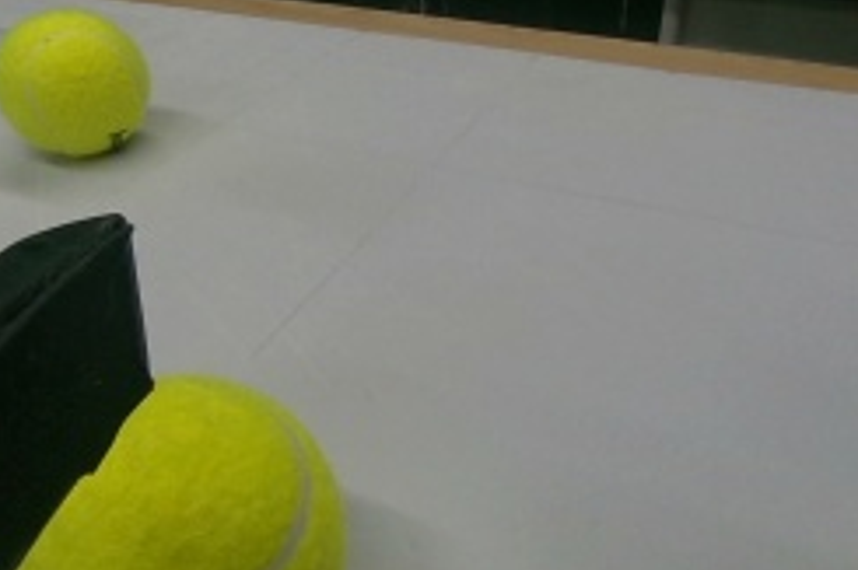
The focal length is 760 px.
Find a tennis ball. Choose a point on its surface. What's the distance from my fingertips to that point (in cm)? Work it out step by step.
Where the fingertips would meet: at (510, 264), depth ≈ 11.2 cm
Tennis ball: at (71, 89), depth ≈ 31.9 cm
Forward = object depth − fingertip depth = 31.9 − 11.2 = 20.7 cm
Right of the fingertips ≈ -16.8 cm
Down from the fingertips ≈ -6.2 cm
Distance = √(forward² + right² + down²) = √(20.7² + (-16.8)² + (-6.2)²) = 27.4 cm
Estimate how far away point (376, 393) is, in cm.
22.2
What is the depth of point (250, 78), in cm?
42.8
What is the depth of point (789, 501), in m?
0.188
